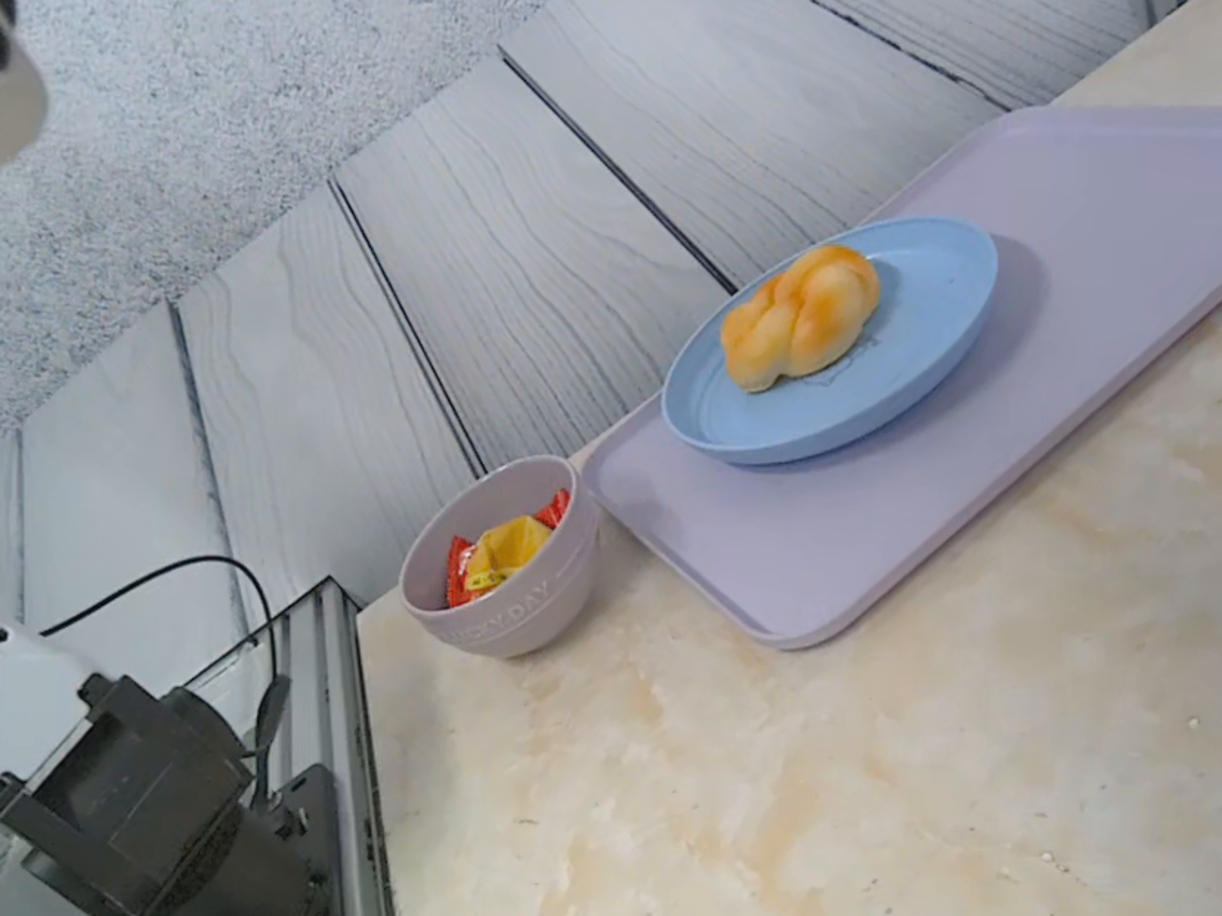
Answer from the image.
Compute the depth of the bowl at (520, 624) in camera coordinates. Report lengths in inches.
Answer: Approximately 20.0 inches.
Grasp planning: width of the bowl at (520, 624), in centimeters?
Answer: roughly 10.5 centimeters
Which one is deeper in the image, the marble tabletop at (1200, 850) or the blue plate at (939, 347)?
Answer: My answer is the blue plate.
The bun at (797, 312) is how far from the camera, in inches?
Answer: 21.9 inches or so.
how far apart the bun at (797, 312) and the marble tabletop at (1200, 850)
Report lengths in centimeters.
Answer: About 34.4 centimeters apart.
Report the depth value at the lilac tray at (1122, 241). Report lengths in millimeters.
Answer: It's about 503 millimeters away.
